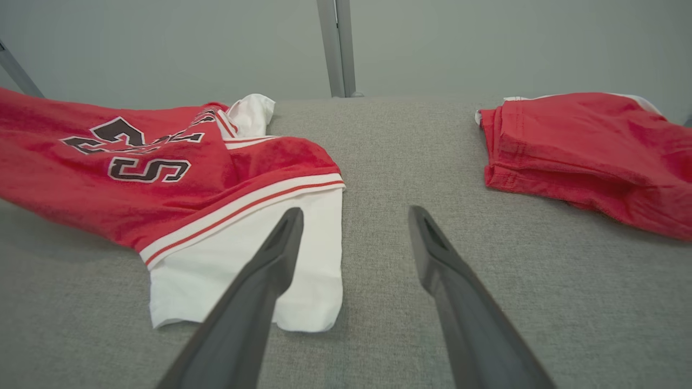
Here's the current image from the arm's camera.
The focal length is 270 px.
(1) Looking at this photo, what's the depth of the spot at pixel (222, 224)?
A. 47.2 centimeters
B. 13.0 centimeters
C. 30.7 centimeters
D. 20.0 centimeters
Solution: D
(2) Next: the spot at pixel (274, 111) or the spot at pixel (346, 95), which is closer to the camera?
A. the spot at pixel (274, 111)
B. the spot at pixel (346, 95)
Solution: A
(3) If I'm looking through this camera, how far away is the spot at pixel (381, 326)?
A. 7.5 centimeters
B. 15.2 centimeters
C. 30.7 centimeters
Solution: B
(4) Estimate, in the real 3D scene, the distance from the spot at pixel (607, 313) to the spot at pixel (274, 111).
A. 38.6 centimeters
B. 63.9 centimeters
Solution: A
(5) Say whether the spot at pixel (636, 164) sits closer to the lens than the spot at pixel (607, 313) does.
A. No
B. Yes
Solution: A
